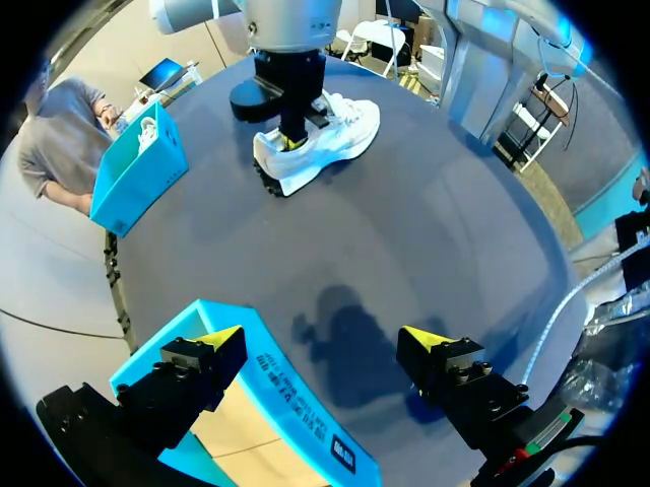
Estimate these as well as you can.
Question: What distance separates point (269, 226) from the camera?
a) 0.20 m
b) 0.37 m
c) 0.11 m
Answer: b

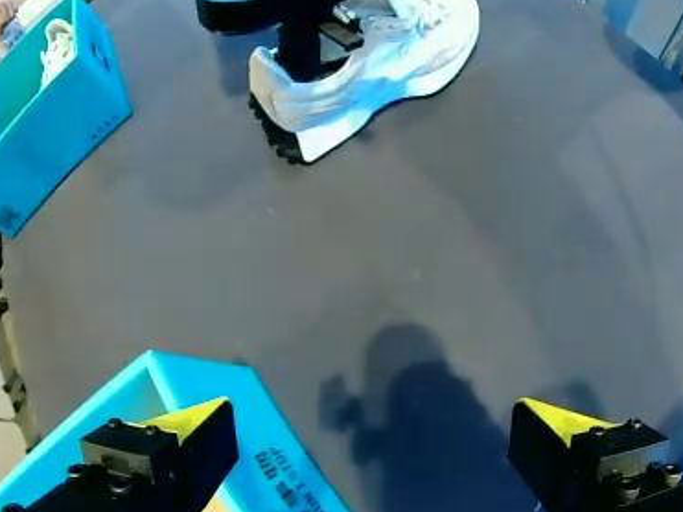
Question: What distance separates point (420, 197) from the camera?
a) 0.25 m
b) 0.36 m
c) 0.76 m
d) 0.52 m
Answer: b

